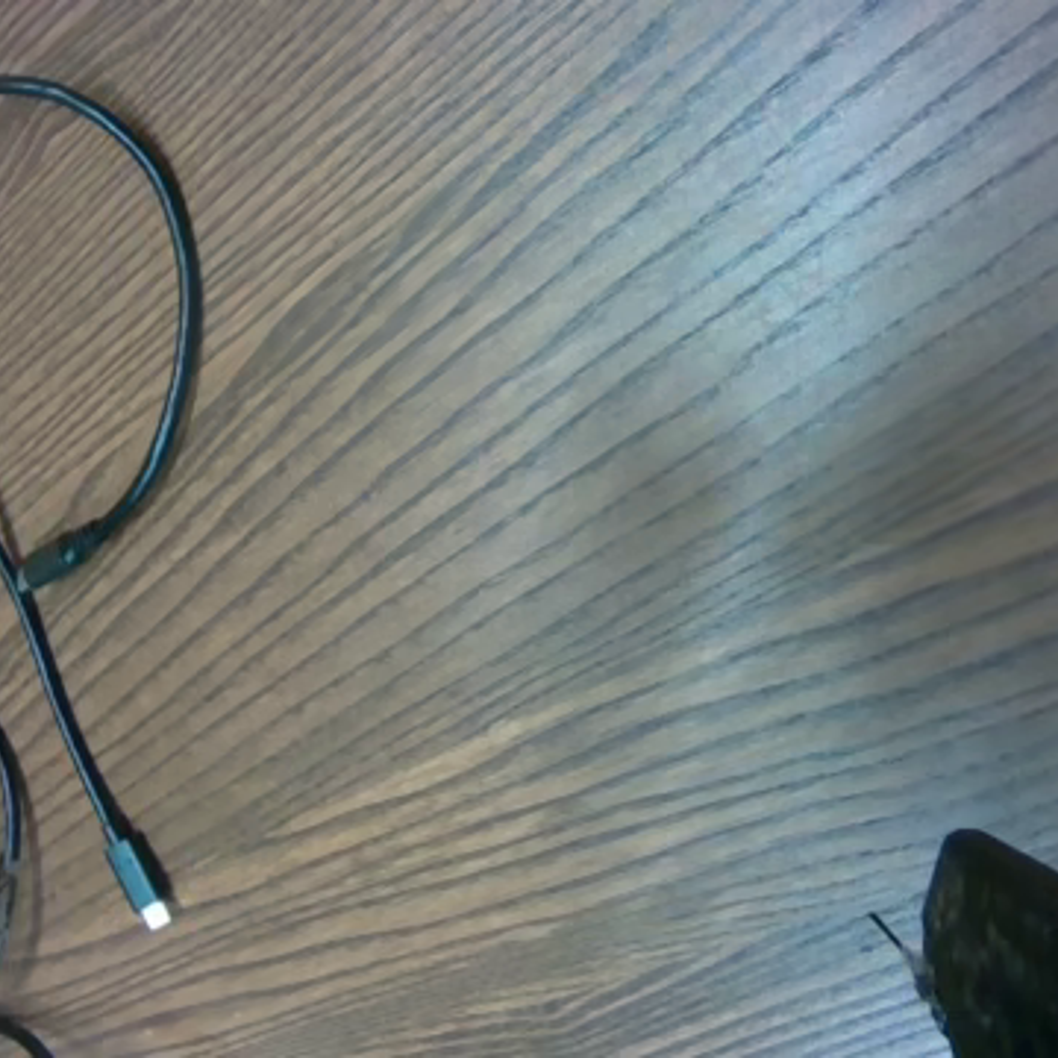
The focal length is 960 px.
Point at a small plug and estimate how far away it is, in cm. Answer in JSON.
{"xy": [130, 853], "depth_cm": 30.1}
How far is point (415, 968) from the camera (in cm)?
27.1
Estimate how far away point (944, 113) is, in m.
0.182
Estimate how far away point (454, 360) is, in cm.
23.1
